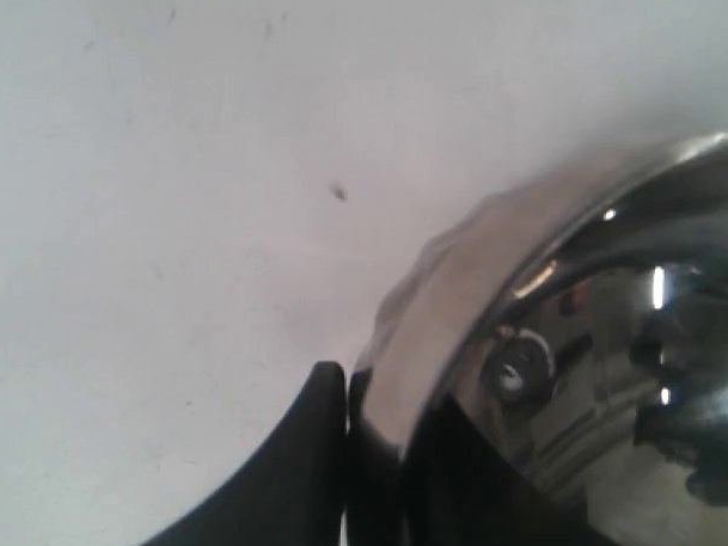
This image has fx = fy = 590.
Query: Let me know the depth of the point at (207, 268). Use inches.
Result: 4.9 in
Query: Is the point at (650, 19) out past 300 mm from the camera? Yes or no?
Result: no
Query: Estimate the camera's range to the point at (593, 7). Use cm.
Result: 13.9 cm
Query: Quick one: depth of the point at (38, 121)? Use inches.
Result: 4.2 in
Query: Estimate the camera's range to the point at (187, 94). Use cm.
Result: 11.4 cm
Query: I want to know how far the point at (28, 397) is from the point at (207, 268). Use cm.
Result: 4.2 cm
